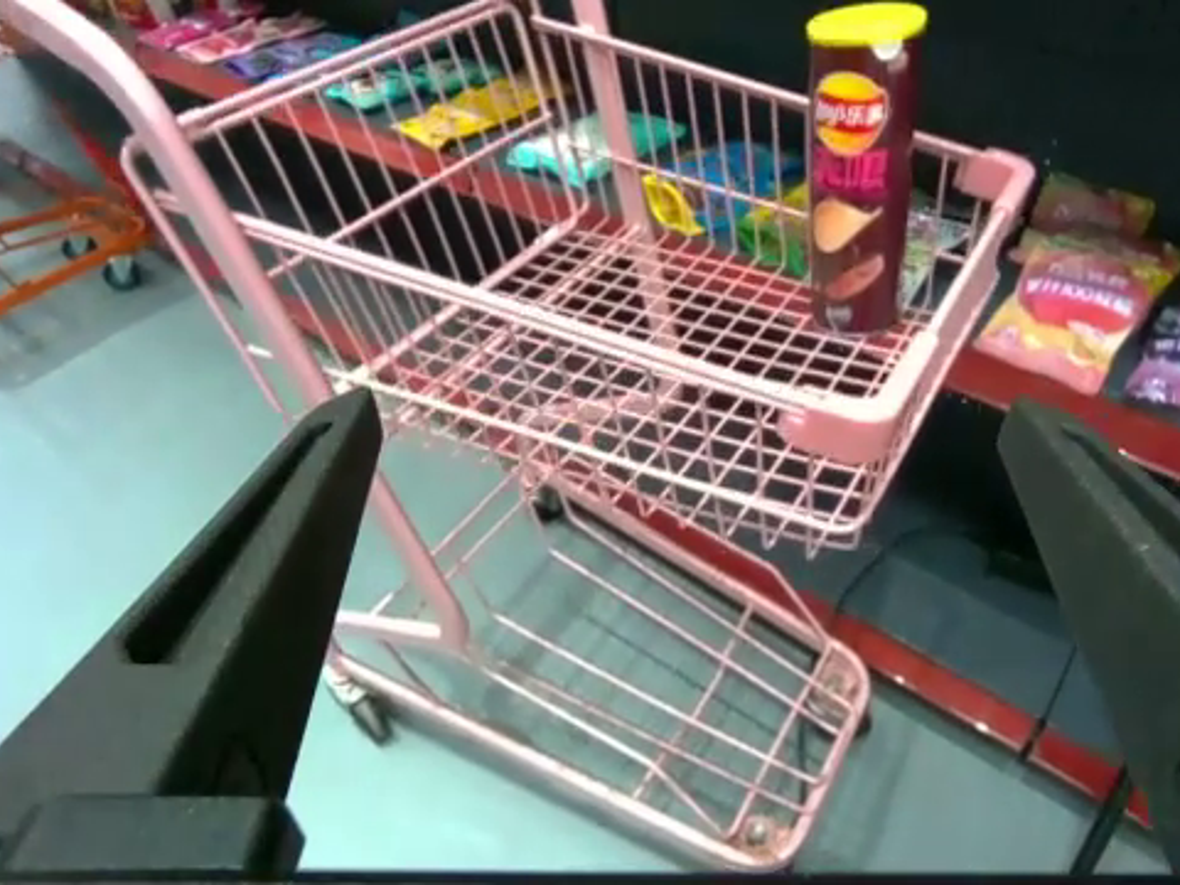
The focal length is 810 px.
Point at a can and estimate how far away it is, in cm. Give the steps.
Location: (859, 161)
Endpoints: (807, 167), (910, 168)
Size in pixels = √((910 - 807)² + (168 - 167)²) = 103 px
Actual size ≈ 6.5 cm
Depth = focal length × actual size / size in pixels = 810 × 6.5 / 103 = 51.1 cm
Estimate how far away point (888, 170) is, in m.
0.510
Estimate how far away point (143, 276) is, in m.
1.794
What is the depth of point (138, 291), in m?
1.763
